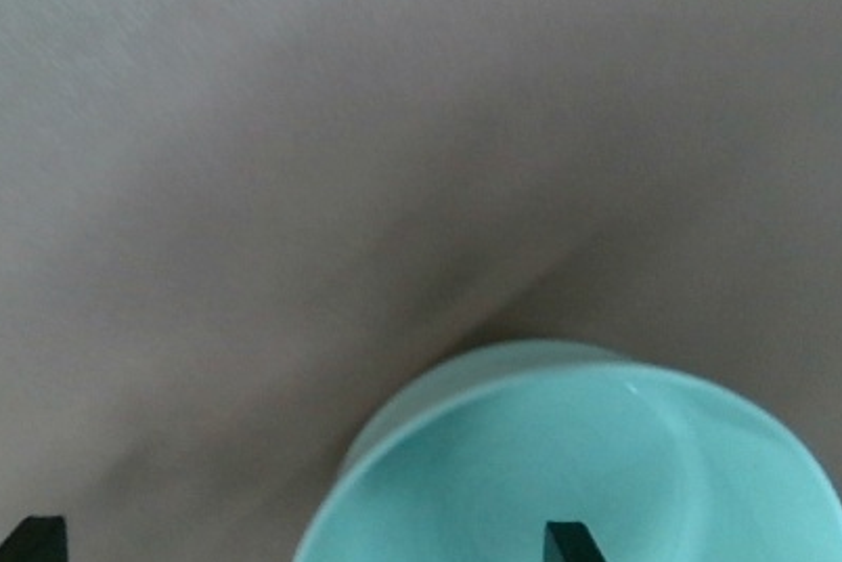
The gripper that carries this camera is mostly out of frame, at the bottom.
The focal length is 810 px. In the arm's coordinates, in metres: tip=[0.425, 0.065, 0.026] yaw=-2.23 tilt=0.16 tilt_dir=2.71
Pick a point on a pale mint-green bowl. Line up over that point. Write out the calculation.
Pale mint-green bowl: at (711, 508)
Going straight down, the gripper lands at: (312, 452)
Gap right in the picture ≈ 0.096 m
Gap up in the picture ≈ -0.016 m
Picture right, in the arm's axes = (cos(yaw), sin(yaw)) = (cos(-2.23), sin(-2.23)) = (-0.612, -0.790)
Picture up, in the arm's axes = (-sin(yaw), cos(yaw)) = (0.790, -0.612)
Move = gap right · picture right + gap up · picture up = 0.096 · (-0.612, -0.790) + (-0.016) · (0.790, -0.612) = (-0.071, -0.066) m
Target = tip + move = (0.425, 0.065) + (-0.071, -0.066) = (0.354, -0.001) m
Length of the move = √((-0.071)² + (-0.066)²) = 0.097 m
Lined up before the move (within 0.02 m)? 0.097 ≥ 0.02, so no
